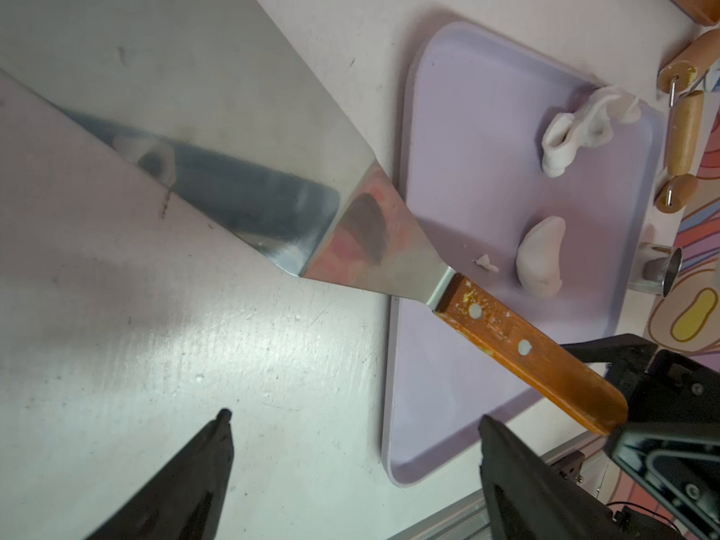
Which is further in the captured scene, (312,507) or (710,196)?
(710,196)

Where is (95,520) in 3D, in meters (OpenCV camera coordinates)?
(-0.107, 0.095, 0.123)

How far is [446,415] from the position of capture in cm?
24.5

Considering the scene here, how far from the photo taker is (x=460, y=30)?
0.17m

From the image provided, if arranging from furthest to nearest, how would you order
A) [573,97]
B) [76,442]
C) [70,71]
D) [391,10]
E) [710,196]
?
1. [710,196]
2. [573,97]
3. [391,10]
4. [76,442]
5. [70,71]

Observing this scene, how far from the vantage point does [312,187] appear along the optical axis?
141mm

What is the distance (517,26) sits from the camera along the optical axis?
7.53 inches

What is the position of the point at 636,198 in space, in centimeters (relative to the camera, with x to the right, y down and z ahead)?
(32.6, -7.9, 37.2)

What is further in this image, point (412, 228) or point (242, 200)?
point (412, 228)

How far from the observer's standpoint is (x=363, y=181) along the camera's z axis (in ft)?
0.50

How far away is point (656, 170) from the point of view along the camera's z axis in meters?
0.36

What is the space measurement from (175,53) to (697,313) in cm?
79.2

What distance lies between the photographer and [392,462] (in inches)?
8.59

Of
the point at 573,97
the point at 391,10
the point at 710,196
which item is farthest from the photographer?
the point at 710,196

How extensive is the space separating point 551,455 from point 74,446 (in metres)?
0.50

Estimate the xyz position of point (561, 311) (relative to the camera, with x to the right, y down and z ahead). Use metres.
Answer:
(0.204, 0.040, 0.322)

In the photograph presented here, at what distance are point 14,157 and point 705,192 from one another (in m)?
0.84

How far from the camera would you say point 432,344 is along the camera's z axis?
21.5cm

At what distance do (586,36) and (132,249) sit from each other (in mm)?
325

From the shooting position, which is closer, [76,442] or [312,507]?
[76,442]

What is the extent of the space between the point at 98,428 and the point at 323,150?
138 millimetres

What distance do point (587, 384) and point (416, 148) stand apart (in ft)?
0.47

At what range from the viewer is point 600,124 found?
240 mm
